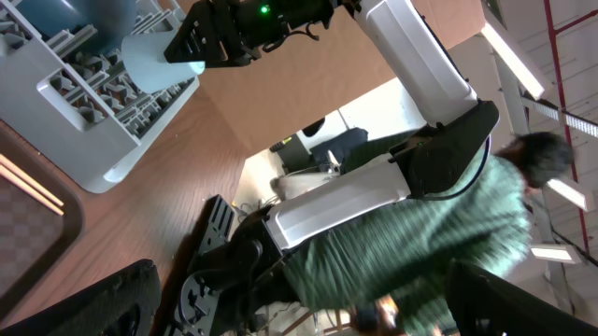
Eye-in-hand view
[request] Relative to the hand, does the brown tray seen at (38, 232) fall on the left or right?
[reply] Should be left.
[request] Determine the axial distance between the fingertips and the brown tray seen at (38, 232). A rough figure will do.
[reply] Roughly 0.18 meters.
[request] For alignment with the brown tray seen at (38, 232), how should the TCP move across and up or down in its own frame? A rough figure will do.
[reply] It's 0.27 meters to the left and 0.12 meters down in the gripper's frame.
